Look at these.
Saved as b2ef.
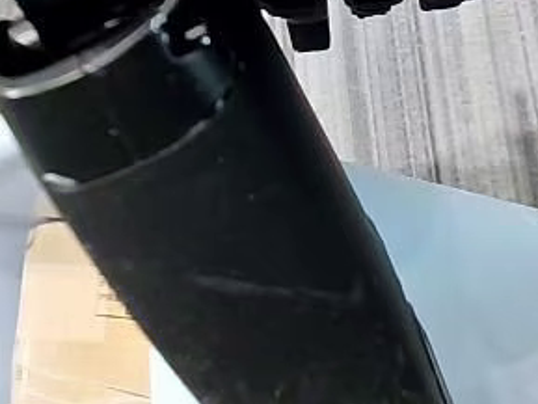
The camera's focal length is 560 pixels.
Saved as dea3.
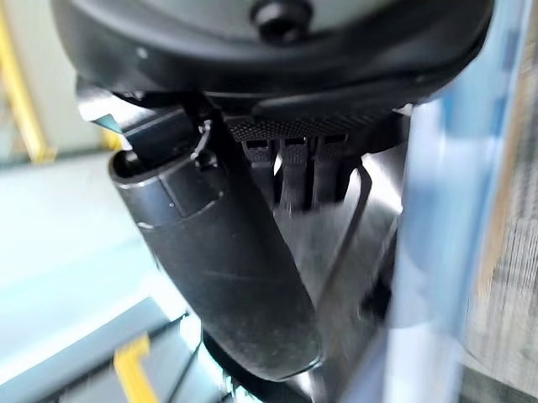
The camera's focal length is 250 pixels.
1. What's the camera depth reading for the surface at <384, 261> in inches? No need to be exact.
Around 6 inches.
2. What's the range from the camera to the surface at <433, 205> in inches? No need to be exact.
Its depth is about 3 inches.
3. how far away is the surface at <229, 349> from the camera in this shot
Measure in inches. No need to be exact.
That's 3 inches.
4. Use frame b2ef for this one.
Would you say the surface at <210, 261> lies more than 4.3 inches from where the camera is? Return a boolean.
False
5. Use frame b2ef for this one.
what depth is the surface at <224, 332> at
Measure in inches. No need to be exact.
I'd estimate 3 inches.
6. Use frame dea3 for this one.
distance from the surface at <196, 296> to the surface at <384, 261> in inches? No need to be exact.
~5 inches
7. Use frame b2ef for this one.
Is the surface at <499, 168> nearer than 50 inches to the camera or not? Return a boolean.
True
